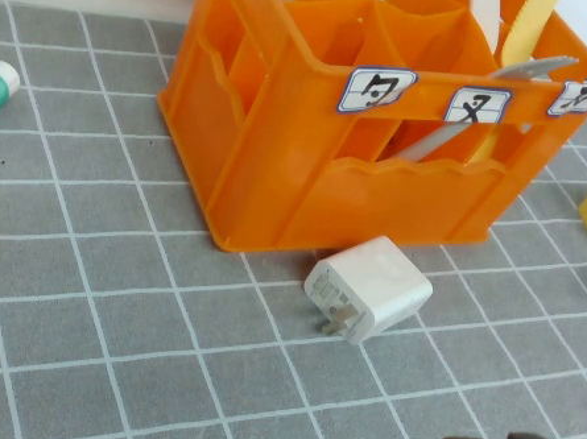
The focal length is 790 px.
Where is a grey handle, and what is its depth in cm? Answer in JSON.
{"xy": [439, 140], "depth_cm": 41.6}
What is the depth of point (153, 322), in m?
0.387
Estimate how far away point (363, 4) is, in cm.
40.0
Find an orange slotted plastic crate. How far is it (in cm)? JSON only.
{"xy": [319, 165], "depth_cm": 38.5}
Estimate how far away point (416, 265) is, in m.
0.475
